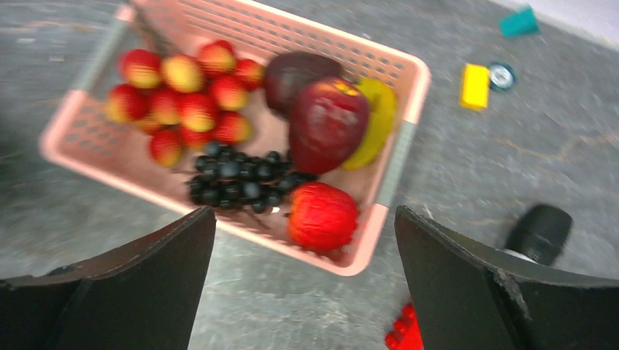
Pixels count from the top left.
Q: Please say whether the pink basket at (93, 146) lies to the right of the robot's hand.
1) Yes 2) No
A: 2) No
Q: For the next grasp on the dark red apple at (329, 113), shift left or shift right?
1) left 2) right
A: 2) right
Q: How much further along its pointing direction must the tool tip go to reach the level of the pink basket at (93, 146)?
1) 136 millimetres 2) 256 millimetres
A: 1) 136 millimetres
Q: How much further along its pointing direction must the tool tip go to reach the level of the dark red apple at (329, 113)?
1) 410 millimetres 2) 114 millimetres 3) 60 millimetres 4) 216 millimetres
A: 2) 114 millimetres
